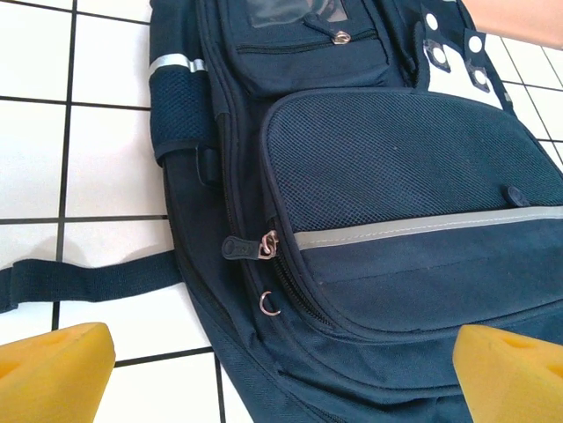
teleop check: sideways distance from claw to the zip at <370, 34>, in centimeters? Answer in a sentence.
The arm's lateral step to align the jaws with the zip at <370, 34> is 6.8 centimeters right.
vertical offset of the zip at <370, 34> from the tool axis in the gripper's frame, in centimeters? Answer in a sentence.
For the arm to point straight at the zip at <370, 34>, its up/down shift in the gripper frame is 7.7 centimeters up.
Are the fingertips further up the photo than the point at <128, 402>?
Yes.
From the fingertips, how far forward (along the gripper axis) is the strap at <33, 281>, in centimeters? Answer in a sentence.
The strap at <33, 281> lies ahead of the gripper tips, along the gripper axis, by 9.1 centimeters.
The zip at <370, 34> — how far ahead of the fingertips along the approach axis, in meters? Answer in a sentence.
The along-axis distance from the fingertips to the zip at <370, 34> works out to 0.235 meters.
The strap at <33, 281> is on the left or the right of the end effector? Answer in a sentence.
The lateral correction needed for the strap at <33, 281> is to the left.
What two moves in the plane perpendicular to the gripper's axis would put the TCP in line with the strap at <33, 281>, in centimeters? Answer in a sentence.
To center the strap at <33, 281> on the tool axis, the gripper moves 14.4 centimeters left and 5.1 centimeters down.
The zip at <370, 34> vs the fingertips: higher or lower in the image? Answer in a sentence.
In the image, the zip at <370, 34> appears higher than the fingertips.
